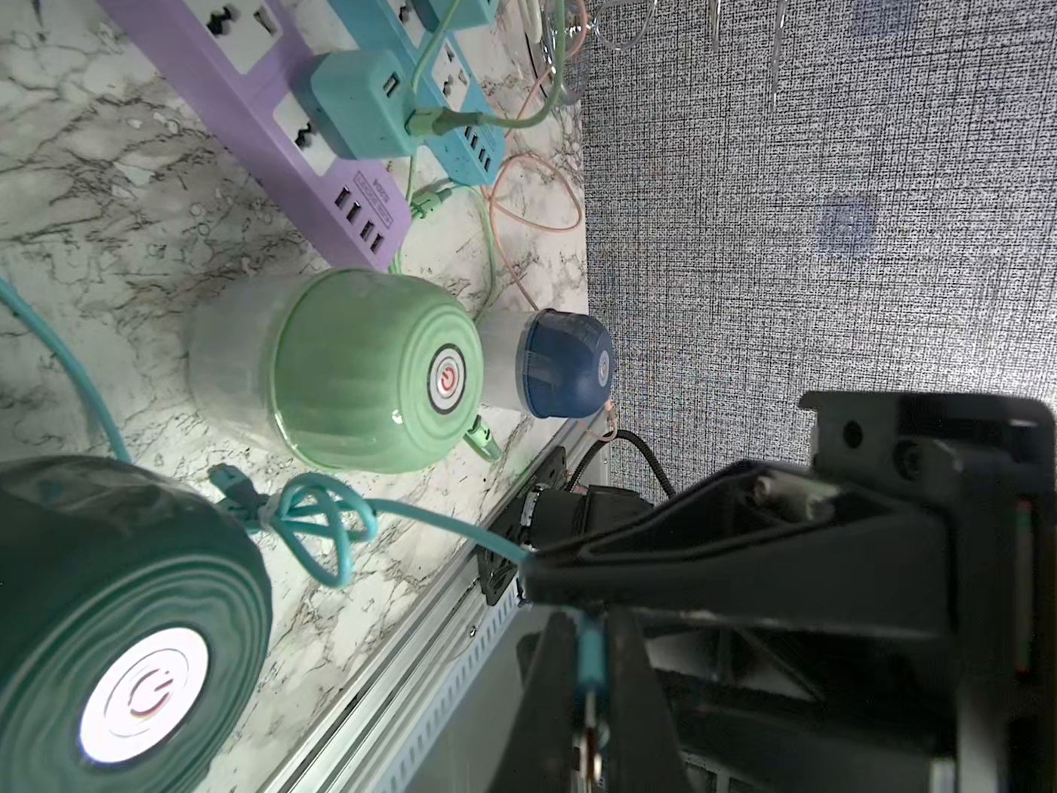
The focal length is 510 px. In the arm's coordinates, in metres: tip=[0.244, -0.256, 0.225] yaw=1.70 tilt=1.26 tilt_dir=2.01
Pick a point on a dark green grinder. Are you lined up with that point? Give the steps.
Dark green grinder: pixel (33, 616)
Going straight down, the gripper lands at: (196, 539)
Gap right in the image ≈ -0.029 m
Gap up in the image ≈ 0.000 m
Image right, in the arm's axes = (cos(yaw), sin(yaw)) = (cos(1.70), sin(1.70)) = (-0.129, 0.992)
Image up, in the arm's axes = (-sin(yaw), cos(yaw)) = (-0.992, -0.129)
Move = gap right · image right + gap up · image up = -0.029 · (-0.129, 0.992) + 0.000 · (-0.992, -0.129) = (0.004, -0.029) m
New position = tip + move = (0.244, -0.256) + (0.004, -0.029) = (0.248, -0.285) m
Distance to move = √(0.004² + (-0.029)²) = 0.029 m
Lined up (within 0.02 m)? 0.029 ≥ 0.02, so no
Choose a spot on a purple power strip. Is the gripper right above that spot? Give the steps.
Purple power strip: pixel (204, 66)
Going straight down, the gripper lands at: (196, 539)
Gap right in the image ≈ 0.075 m
Gap up in the image ≈ 0.134 m
Image right, in the arm's axes = (cos(yaw), sin(yaw)) = (cos(1.70), sin(1.70)) = (-0.129, 0.992)
Image up, in the arm's axes = (-sin(yaw), cos(yaw)) = (-0.992, -0.129)
Move = gap right · image right + gap up · image up = 0.075 · (-0.129, 0.992) + 0.134 · (-0.992, -0.129) = (-0.143, 0.057) m
New position = tip + move = (0.244, -0.256) + (-0.143, 0.057) = (0.101, -0.199) m
Distance to move = √((-0.143)² + 0.057²) = 0.154 m
Lined up (within 0.02 m)? 0.154 ≥ 0.02, so no
